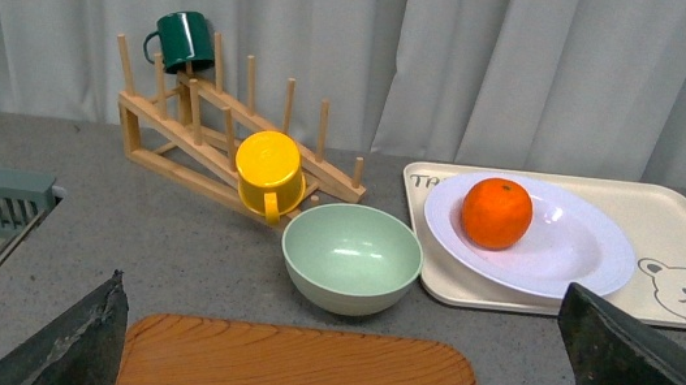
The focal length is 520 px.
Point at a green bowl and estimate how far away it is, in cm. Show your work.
Pixel: (353, 259)
Edges: (285, 260), (422, 260)
Span in the image = 422 - 285 = 137 px
Physical span ≈ 13.1 cm
Distance from the camera = focal length * physical span / span in the image = 520 * 13.1 / 137 = 49.7 cm
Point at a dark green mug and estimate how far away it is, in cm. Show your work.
Pixel: (182, 31)
Edges: (174, 13), (180, 69)
Span in the image = sqrt((180 - 174)^2 + (69 - 13)^2) = 56 px
Physical span ≈ 7.1 cm
Distance from the camera = focal length * physical span / span in the image = 520 * 7.1 / 56 = 65.9 cm
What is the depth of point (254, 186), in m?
0.532
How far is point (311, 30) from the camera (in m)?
0.689
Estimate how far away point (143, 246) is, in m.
0.568
